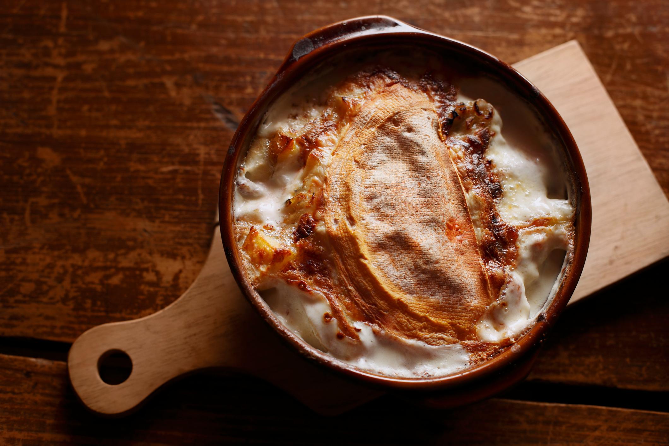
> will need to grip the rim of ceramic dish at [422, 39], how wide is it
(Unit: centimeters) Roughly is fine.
Roughly 18 cm.
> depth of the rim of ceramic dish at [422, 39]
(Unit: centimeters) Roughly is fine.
The rim of ceramic dish at [422, 39] sits about 33 cm away.
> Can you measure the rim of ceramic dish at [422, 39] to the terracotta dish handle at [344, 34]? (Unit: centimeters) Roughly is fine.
Somewhere around 4 cm.
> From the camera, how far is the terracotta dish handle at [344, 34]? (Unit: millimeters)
Roughly 329 mm from the viewpoint.
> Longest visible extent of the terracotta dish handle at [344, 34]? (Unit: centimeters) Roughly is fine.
It's 8 cm long.
